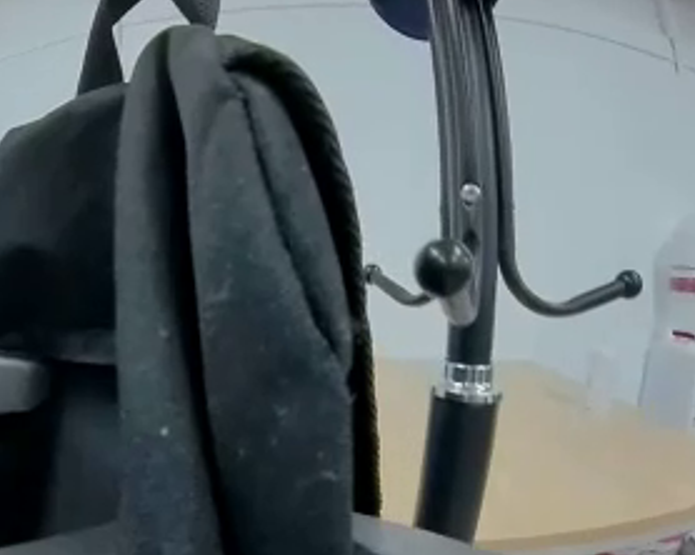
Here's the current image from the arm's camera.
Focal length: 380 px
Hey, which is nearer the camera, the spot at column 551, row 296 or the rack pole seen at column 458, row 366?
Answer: the rack pole seen at column 458, row 366
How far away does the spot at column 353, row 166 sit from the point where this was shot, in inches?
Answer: about 53.3 in
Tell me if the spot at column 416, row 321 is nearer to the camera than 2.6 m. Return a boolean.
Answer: true
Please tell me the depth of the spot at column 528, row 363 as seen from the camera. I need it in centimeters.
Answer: about 137.4 cm
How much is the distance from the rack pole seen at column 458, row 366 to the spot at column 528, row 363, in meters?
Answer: about 1.307 m
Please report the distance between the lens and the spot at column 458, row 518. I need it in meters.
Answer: about 0.233 m
